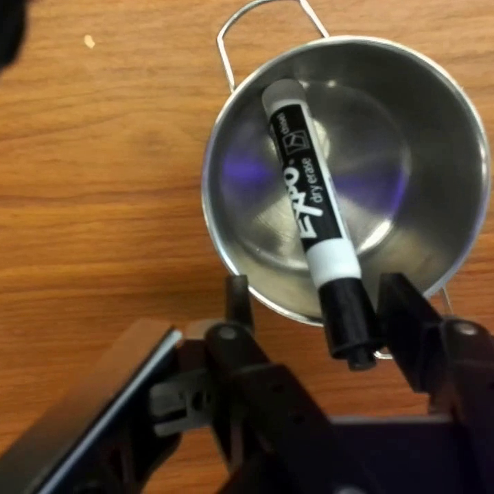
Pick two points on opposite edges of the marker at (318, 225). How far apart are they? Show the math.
Real size ≈ 1.6 cm
Endpoints: (298, 231), (341, 219)
Size in the image = sqrt((341 - 298)^2 + (231 - 219)^2) = 45 px
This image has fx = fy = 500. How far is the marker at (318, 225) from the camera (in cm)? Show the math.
Depth = focal length * real size / size in the image = 500 * 1.6 / 45 = 17.8 cm
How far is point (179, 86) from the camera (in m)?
0.227
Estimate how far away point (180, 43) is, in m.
0.224
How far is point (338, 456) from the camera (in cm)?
7.6
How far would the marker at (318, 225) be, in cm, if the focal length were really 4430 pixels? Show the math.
Depth = focal length * real size / size in the image = 4430 * 1.6 / 45 = 157.5 cm
